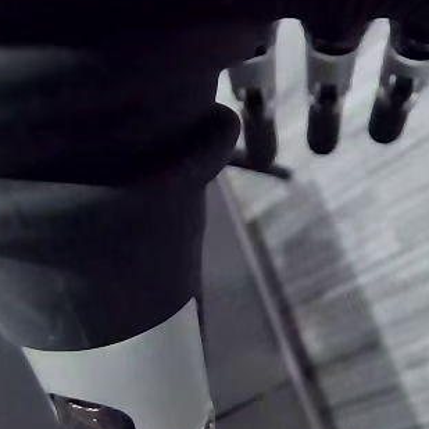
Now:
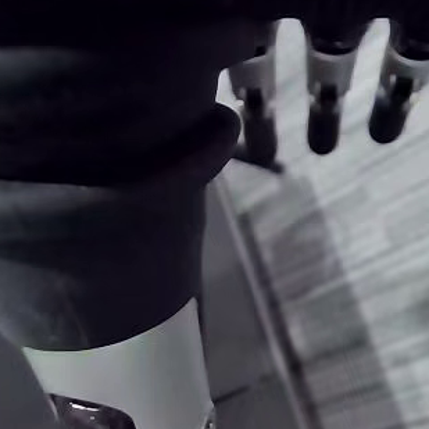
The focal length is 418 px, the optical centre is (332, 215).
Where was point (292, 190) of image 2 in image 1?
[300, 195]
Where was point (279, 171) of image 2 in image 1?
[286, 177]
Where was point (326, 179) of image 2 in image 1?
[334, 182]
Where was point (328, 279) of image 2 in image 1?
[339, 283]
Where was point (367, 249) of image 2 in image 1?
[377, 251]
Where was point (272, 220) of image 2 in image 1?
[281, 225]
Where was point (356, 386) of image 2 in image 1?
[371, 389]
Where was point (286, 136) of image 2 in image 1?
[293, 141]
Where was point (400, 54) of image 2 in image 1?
on the gripper
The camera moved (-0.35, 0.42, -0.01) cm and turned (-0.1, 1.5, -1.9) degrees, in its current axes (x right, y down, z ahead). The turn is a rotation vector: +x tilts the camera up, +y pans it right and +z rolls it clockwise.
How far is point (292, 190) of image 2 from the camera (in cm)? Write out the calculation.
Match in image 1: (300, 195)
Lens distortion: small
With the camera's turn undone = (300, 195) rotated by (0.1, -1.5, 1.9) degrees = (290, 193)
Parallax in y = 193 - 190 = 3 px, too small to triangulate
Estimated depth ≈ 73.6 cm
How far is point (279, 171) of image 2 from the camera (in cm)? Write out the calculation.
Match in image 1: (286, 177)
Lens distortion: small
With the camera's turn undone = (286, 177) rotated by (0.1, -1.5, 1.9) degrees = (276, 174)
Parallax in x = 276 - 279 = -3 px, too small to triangulate
Estimated depth ≈ 74.9 cm
